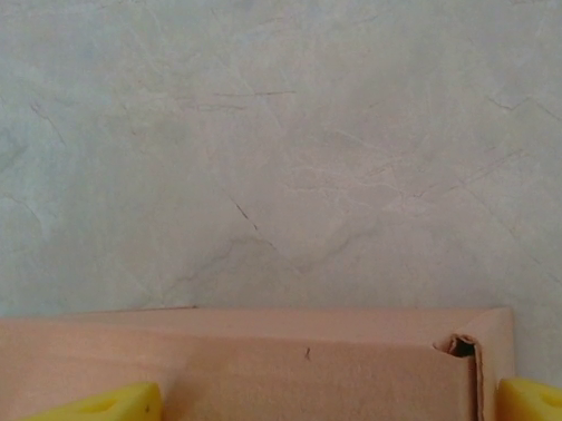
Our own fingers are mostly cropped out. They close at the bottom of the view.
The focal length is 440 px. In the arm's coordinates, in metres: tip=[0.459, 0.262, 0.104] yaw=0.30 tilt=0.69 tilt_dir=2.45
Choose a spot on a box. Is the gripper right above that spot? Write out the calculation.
Box: pixel (294, 405)
Spot straight below the gripper: (327, 405)
Gap right in the picture: about 0.000 m
Gap up in the picture: about 0.003 m
Picture right, in the arm's axes = (cos(yaw), sin(yaw)) = (cos(0.30), sin(0.30)) = (0.955, 0.296)
Picture up, in the arm's axes = (-sin(yaw), cos(yaw)) = (-0.296, 0.955)
Move = gap right * picture right + gap up * picture up = 0.000 * (0.955, 0.296) + 0.003 * (-0.296, 0.955) = (-0.001, 0.003) m
Target = tip + move = (0.459, 0.262) + (-0.001, 0.003) = (0.458, 0.265) m
Distance to move = sqrt((-0.001)^2 + 0.003^2) = 0.003 m
Lined up (within 0.02 m)? 0.003 < 0.02, so yes
